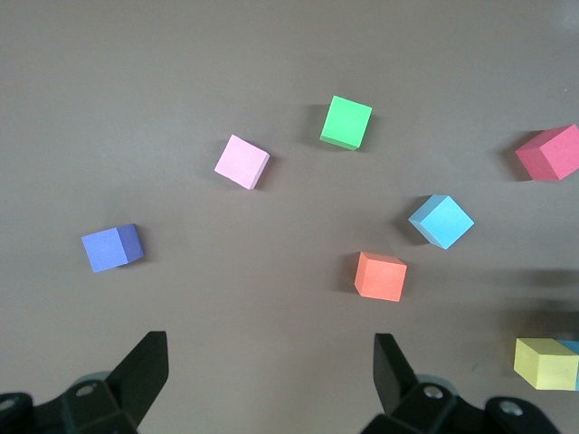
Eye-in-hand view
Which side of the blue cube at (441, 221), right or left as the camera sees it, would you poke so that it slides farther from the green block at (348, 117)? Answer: Left.
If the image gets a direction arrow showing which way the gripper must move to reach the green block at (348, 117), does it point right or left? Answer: Right.
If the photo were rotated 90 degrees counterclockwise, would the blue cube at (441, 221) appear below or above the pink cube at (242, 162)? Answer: Above.
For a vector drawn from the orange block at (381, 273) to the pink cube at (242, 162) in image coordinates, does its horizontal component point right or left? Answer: Left.
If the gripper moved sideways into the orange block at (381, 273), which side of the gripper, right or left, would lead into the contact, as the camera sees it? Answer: Right.
